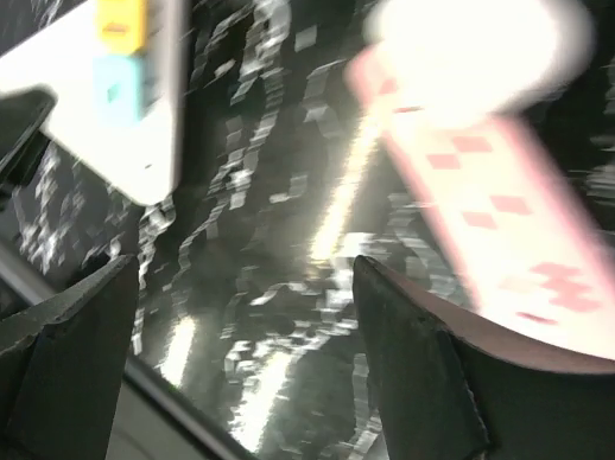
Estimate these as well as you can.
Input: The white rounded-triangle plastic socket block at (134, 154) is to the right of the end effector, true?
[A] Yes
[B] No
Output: B
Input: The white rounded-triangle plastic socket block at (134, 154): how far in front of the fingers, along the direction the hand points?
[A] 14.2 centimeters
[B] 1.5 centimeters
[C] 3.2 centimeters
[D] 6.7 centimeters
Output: A
